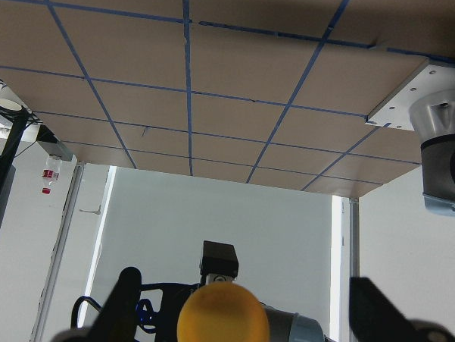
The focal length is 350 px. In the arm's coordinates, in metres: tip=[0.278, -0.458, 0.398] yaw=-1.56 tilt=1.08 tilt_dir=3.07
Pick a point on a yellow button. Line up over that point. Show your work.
Yellow button: pixel (222, 313)
Going straight down, the gripper lands at: (240, 287)
Error right in the image ≈ -0.007 m
Error up in the image ≈ 0.000 m
Image right, in the arm's axes = (cos(yaw), sin(yaw)) = (cos(-1.56), sin(-1.56)) = (0.011, -1.000)
Image up, in the arm's axes = (-sin(yaw), cos(yaw)) = (1.000, 0.011)
Move = error right · image right + error up · image up = -0.007 · (0.011, -1.000) + 0.000 · (1.000, 0.011) = (0.000, 0.007) m
New position = tip + move = (0.278, -0.458) + (0.000, 0.007) = (0.278, -0.451) m
Length of the move = √(0.000² + 0.007²) = 0.007 m
Lined up before the move (within 0.02 m)? 0.007 < 0.02, so yes
